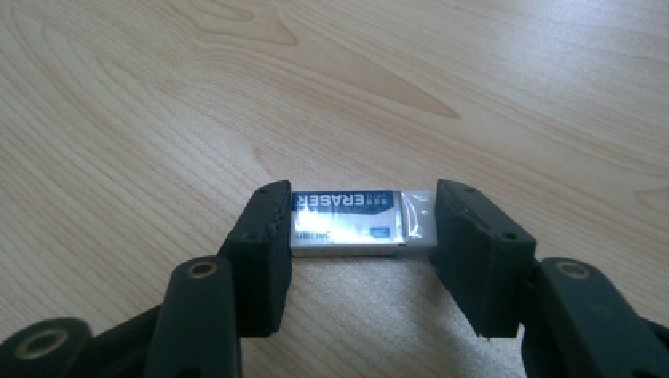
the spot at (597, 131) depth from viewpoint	5.0 inches
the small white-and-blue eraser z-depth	3.6 inches
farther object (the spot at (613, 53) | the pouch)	not in the image
